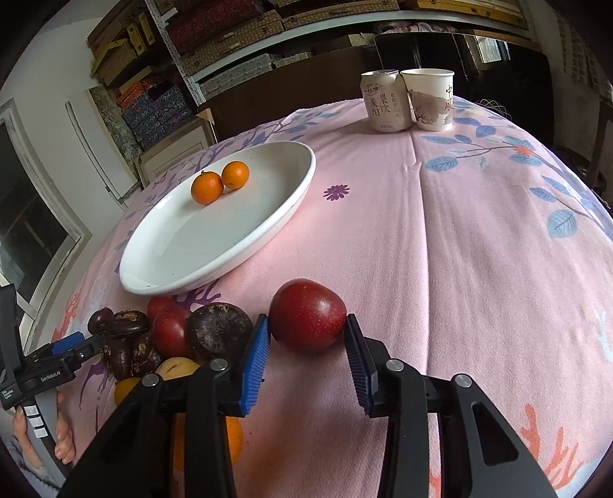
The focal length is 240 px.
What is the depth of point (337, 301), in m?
0.116
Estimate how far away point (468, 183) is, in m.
0.165
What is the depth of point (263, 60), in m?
0.817
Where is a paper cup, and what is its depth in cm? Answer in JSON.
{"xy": [428, 87], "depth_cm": 20.1}
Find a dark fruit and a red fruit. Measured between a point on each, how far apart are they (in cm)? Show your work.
Dark fruit: at (220, 329), depth ≈ 13.1 cm
Red fruit: at (307, 315), depth ≈ 10.7 cm
Gap across the image ≈ 5.5 cm
Depth gap = 13.1 - 10.7 = 2.4 cm
Total distance = √(gap across the image² + depth gap²) = √(5.5² + 2.4²) = 6.0 cm
